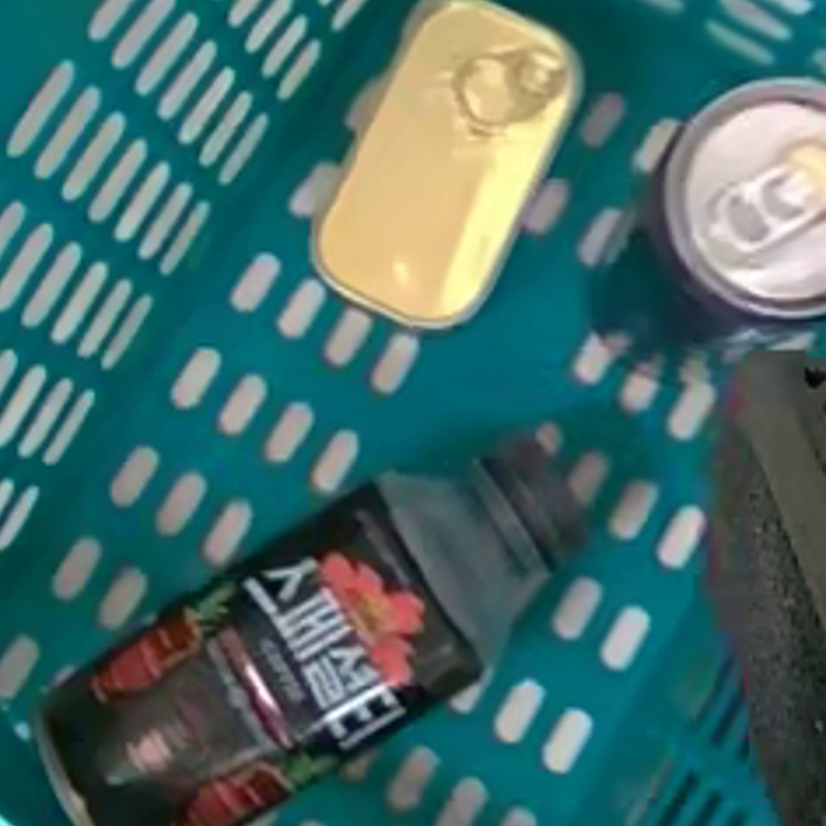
Input: Suppose a detector swapped the horizontal pixel positions of the black cap at 526,484 and the bottle at 379,607, with x growing rightward. Would the x-value it gives the black cap at 526,484 be too large or too small?
Output: Too small
Input: Which way should I push the black cap at 526,484 to get it closer to the bottle at 379,607: right or left, from the camera's view?
Output: Left
